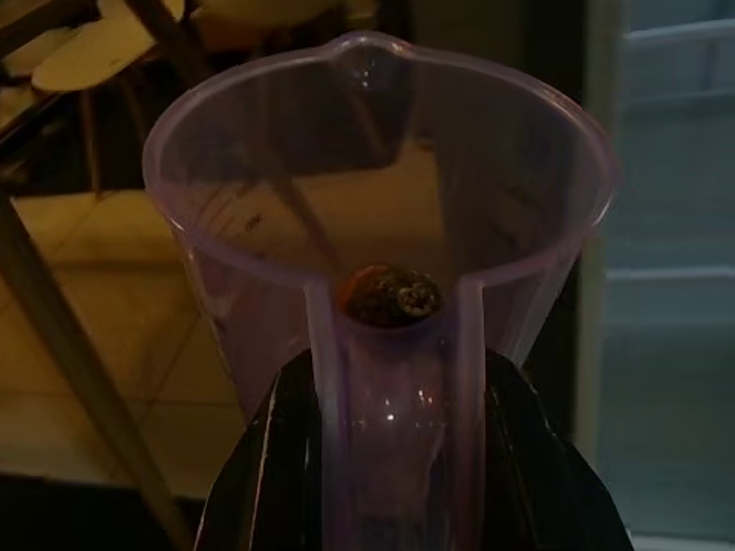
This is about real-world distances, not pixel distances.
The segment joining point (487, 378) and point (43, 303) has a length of 74.5 centimetres.
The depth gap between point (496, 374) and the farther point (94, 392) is 69.7 centimetres.
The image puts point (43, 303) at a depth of 71.2 centimetres.
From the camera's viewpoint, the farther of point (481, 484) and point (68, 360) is point (68, 360).
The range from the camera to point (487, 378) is 8.3 centimetres.
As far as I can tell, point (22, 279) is 68.8 centimetres from the camera.
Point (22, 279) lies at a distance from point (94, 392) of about 17.8 centimetres.
